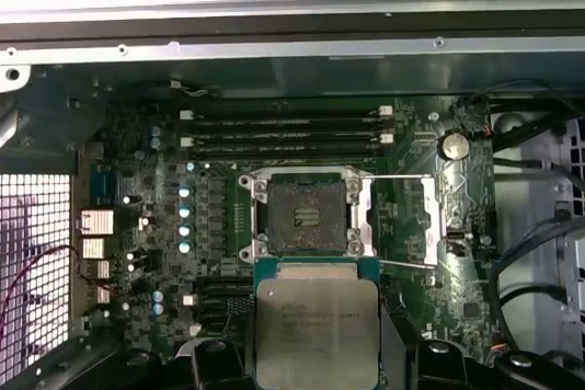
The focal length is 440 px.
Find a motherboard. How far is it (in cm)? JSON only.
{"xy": [229, 183], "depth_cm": 33.3}
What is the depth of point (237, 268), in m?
0.33
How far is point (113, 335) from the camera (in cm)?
32.1
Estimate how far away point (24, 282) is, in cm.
24.7
